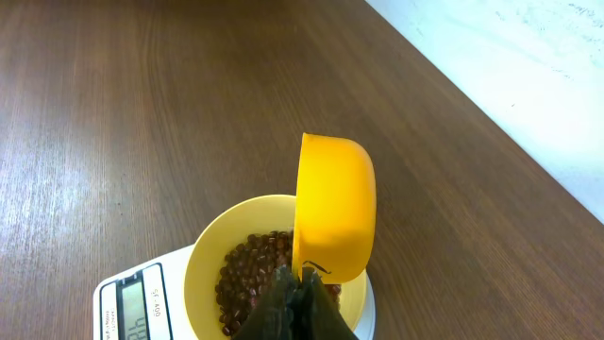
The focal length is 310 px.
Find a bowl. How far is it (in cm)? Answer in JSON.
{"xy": [260, 215], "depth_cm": 24.5}
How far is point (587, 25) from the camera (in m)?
0.278
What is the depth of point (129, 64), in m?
0.481
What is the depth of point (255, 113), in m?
0.413
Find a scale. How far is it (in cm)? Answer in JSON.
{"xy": [139, 313], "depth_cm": 24.8}
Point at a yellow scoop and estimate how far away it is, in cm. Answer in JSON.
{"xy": [334, 225], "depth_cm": 10.6}
